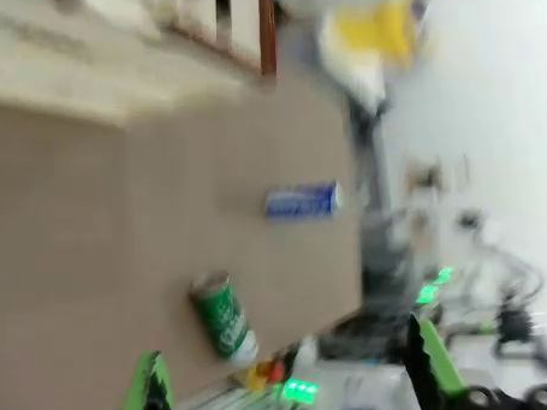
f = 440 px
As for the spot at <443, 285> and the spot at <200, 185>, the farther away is the spot at <443, 285>.
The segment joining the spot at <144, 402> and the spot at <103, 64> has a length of 27.8 centimeters.
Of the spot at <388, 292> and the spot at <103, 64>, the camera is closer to the spot at <103, 64>.
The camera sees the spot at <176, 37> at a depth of 28.3 centimeters.
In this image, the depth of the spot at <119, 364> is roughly 44.8 centimeters.
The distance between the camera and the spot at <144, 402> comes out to 10.9 centimeters.
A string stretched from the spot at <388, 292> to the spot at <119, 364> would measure 242.3 centimeters.
